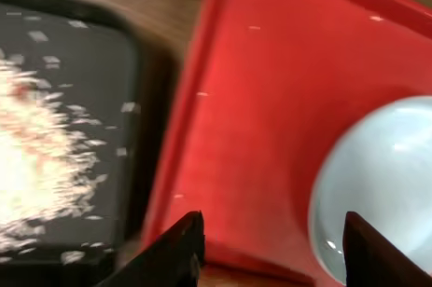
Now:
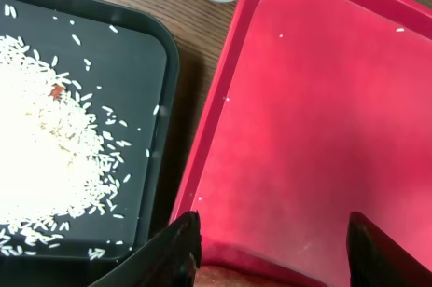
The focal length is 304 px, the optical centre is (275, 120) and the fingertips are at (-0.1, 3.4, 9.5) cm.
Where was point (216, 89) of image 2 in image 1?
[188, 85]
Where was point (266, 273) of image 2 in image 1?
[251, 269]
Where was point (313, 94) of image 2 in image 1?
[290, 85]
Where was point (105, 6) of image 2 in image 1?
[65, 0]
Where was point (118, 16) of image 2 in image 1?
[80, 10]
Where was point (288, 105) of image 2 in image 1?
[265, 99]
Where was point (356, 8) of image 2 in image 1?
out of view
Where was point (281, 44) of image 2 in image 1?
[254, 37]
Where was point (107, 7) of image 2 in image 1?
[68, 2]
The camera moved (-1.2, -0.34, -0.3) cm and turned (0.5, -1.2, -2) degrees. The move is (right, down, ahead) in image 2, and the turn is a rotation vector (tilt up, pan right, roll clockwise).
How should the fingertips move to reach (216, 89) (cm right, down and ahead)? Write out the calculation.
Match in image 1: (188, 85)
Lens distortion: small
Without the rotation = (188, 85) rotated by (-0.5, 1.2, 2) degrees = (196, 85)
Disparity in x = 196 - 216 = -20 px
Pixels from centre = 196 - 275 = -79 px
Depth = (focal length · move right - pixels from centre · move ahead) / disparity = (304 · (-1.2) - (-79) · (-0.3)) / (-20) = (-364.8 - 23.7) / (-20) = -388.5 / (-20) = 19.4 cm
Right of the camera = (x - centre x) · depth / focal length = (216 - 275) · 19.4 / 304 = -3.8 cm
Down from the camera = (y - centre y) · depth / focal length = (89 - 120) · 19.4 / 304 = -2.0 cm
From the fingertips = (right, down, depth) - fingertips = (-3.8, -2.0, 19.4) - (-0.1, 3.4, 9.5) = (-3.7, -5.4, 9.9) cm
Between the fingers? no
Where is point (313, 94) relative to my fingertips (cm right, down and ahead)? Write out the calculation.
Match in image 1: (290, 85)
Lens distortion: small
Without the rotation = (290, 85) rotated by (-0.5, 1.2, 2) degrees = (298, 88)
Disparity in x = 298 - 313 = -15 px
Pixels from centre = 298 - 275 = 23 px
Depth = (focal length · move right - pixels from centre · move ahead) / disparity = (304 · (-1.2) - 23 · (-0.3)) / (-15) = (-364.8 - (-6.9)) / (-15) = -357.9 / (-15) = 23.9 cm
Right of the camera = (x - centre x) · depth / focal length = (313 - 275) · 23.9 / 304 = 3.0 cm
Down from the camera = (y - centre y) · depth / focal length = (94 - 120) · 23.9 / 304 = -2.0 cm
From the fingertips = (right, down, depth) - fingertips = (3.0, -2.0, 23.9) - (-0.1, 3.4, 9.5) = (3.1, -5.4, 14.4) cm
Between the fingers? no
